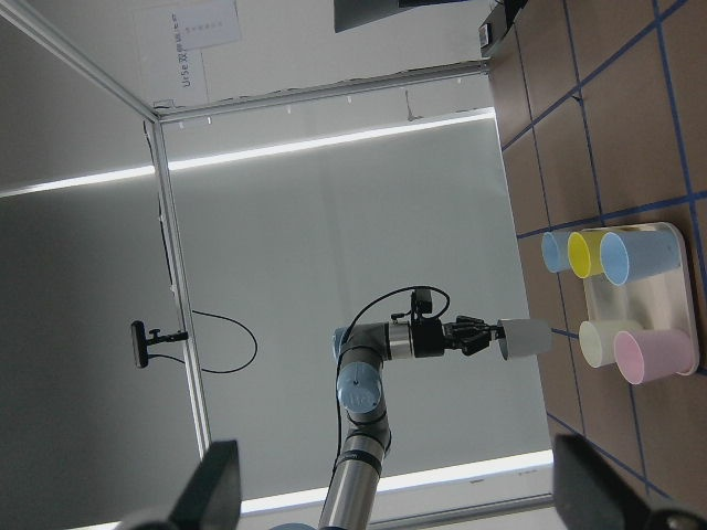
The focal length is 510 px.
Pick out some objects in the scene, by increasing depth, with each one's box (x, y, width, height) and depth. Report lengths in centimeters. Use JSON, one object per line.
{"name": "pink cup", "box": [614, 329, 80, 55], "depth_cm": 70.1}
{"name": "blue cup", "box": [600, 231, 80, 55], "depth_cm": 74.8}
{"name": "white tray", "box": [583, 222, 117, 153], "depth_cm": 76.6}
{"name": "yellow cup", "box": [568, 230, 40, 48], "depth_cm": 82.3}
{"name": "blue cup", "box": [541, 232, 30, 41], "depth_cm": 95.9}

